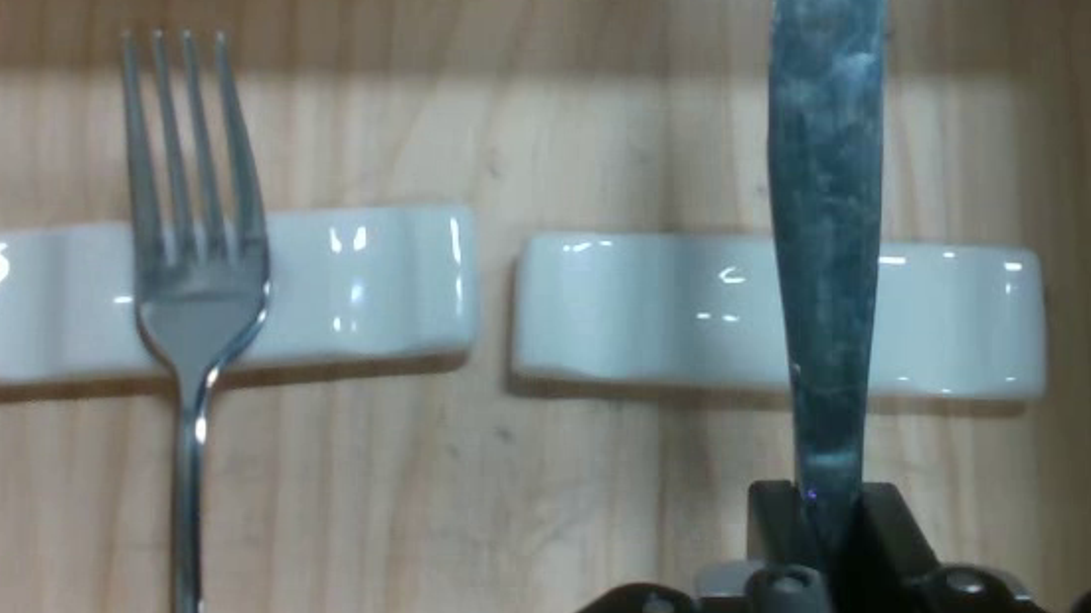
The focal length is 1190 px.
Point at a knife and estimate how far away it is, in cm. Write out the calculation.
Pixel: (827, 82)
Endpoints: (771, 205), (879, 208)
Apparent size = sqrt((879 - 771)^2 + (208 - 205)^2) = 108 px
Actual size: about 1.5 cm
Depth = focal length * actual size / apparent size = 1190 * 1.5 / 108 = 16.5 cm
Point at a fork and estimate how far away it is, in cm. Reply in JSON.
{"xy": [202, 285], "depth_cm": 24.6}
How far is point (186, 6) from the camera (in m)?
0.272
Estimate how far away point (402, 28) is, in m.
0.271
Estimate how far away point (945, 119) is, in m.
0.269
